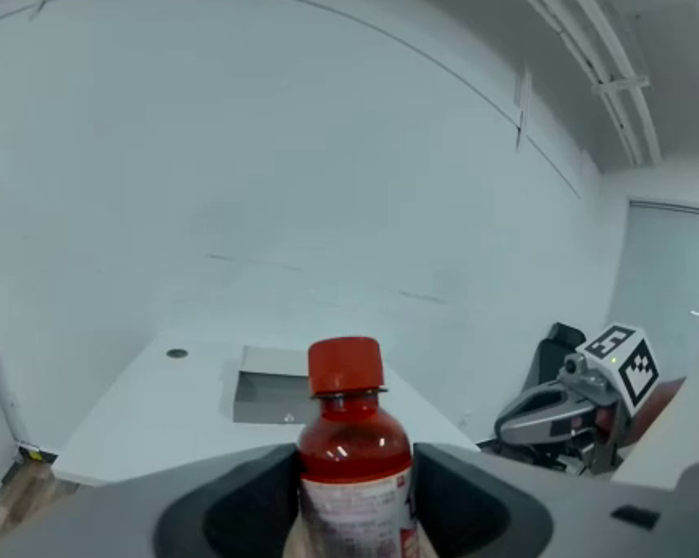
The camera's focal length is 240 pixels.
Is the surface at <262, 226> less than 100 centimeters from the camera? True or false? True.
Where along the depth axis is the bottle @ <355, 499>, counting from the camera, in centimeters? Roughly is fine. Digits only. 6
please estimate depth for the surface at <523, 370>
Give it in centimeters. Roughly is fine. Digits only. 138
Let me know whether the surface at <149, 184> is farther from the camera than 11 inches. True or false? True.
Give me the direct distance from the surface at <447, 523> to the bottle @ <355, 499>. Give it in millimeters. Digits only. 31
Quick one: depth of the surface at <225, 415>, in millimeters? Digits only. 398
